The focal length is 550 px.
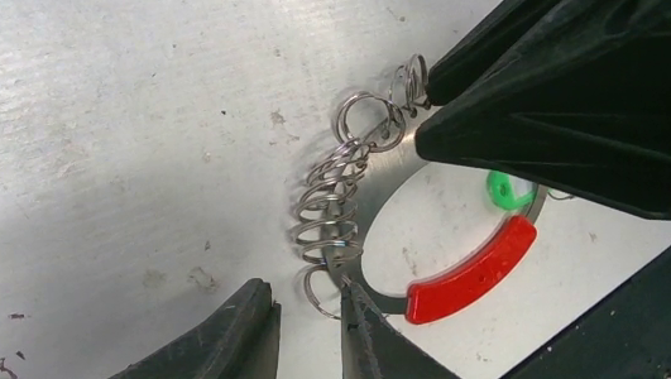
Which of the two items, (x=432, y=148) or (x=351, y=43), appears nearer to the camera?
(x=432, y=148)

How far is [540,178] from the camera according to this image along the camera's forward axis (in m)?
0.175

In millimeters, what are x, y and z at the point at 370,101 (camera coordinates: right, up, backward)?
(14, 34, -220)

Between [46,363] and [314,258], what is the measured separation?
0.096 m

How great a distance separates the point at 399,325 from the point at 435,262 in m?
0.032

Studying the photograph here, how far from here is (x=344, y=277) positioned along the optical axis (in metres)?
0.213

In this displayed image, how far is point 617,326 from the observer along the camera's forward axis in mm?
316

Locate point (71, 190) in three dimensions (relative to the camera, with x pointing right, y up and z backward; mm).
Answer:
(-79, 0, -161)

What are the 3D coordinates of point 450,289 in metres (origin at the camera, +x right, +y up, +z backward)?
(0.051, -0.045, -0.240)

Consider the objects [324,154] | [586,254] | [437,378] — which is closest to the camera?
[437,378]

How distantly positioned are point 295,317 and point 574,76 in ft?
0.402

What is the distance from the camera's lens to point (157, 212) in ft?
0.574

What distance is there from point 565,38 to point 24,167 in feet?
0.496

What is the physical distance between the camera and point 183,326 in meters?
0.179

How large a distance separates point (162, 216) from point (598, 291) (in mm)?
246

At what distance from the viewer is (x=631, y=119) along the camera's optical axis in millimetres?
151

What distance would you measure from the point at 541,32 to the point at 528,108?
2.1 cm

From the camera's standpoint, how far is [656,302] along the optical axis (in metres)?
0.338

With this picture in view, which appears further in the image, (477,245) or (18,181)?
(477,245)

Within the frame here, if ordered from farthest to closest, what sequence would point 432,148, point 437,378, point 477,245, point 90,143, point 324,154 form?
1. point 477,245
2. point 324,154
3. point 432,148
4. point 90,143
5. point 437,378

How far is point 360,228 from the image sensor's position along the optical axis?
0.712 ft

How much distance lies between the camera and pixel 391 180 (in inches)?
8.88

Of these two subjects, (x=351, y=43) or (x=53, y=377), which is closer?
(x=53, y=377)
